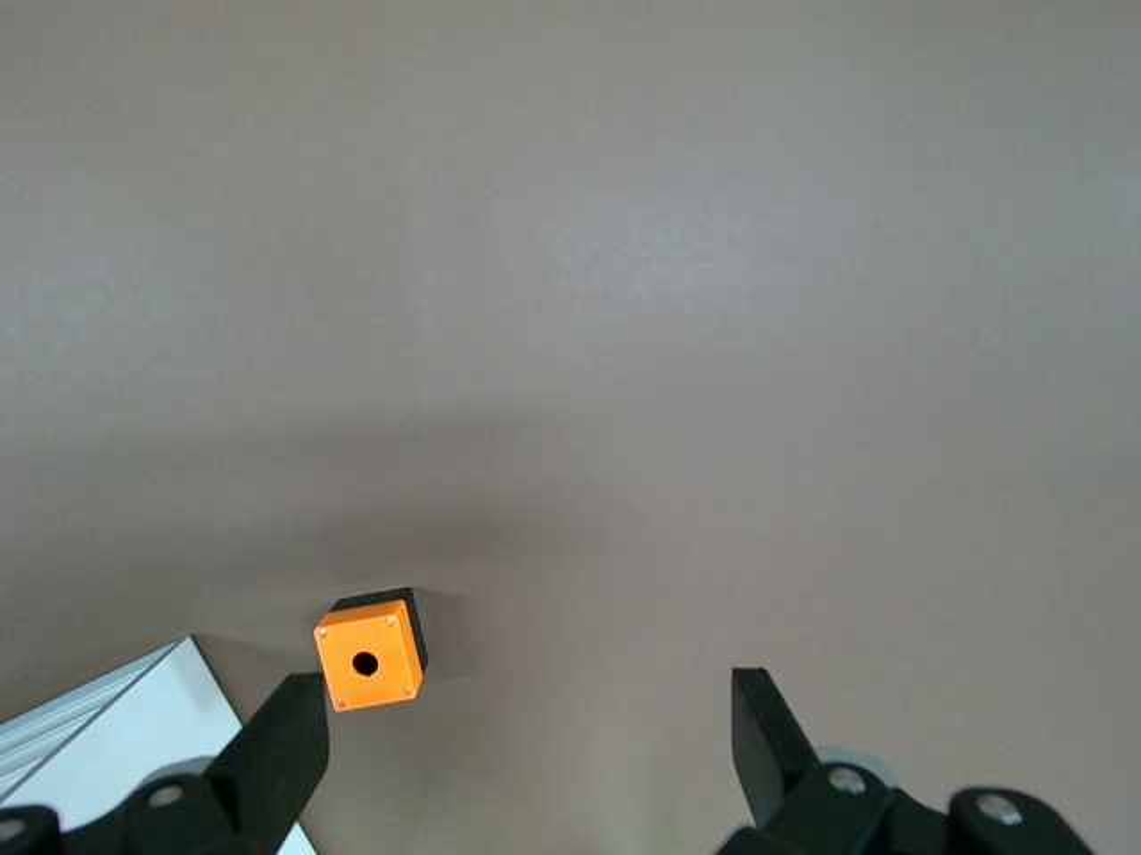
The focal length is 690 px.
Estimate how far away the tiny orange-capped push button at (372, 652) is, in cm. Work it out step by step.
Physical size ≈ 9.7 cm
Edge pixels: (360, 596), (384, 704)
Size in pixels = sqrt((384 - 360)^2 + (704 - 596)^2) = 111 px
Depth = focal length * physical size / size in pixels = 690 * 9.7 / 111 = 60.3 cm
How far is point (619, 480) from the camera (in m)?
0.622
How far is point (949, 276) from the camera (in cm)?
59.7
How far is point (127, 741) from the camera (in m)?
0.511
